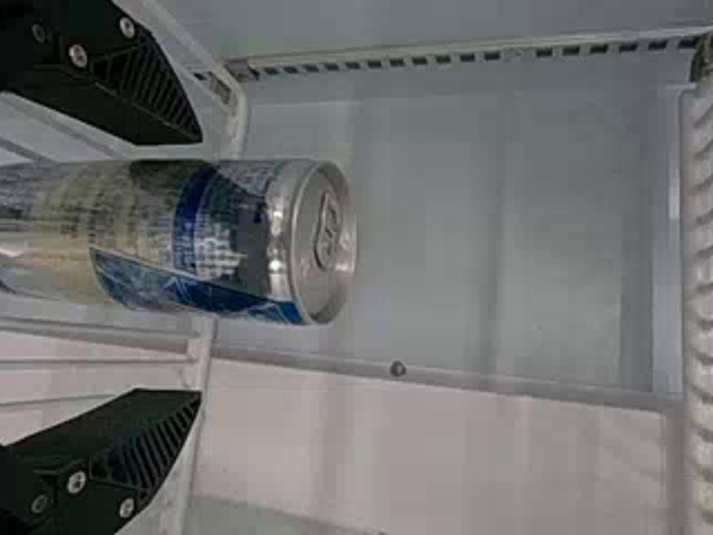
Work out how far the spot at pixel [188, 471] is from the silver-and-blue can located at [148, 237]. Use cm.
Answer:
21.4cm
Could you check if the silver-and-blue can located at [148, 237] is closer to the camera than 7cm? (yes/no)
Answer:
no
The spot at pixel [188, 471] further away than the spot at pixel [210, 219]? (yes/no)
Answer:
yes
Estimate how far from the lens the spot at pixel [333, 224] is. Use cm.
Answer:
15.6cm
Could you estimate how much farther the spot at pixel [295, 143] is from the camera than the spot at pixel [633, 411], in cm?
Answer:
10.4cm
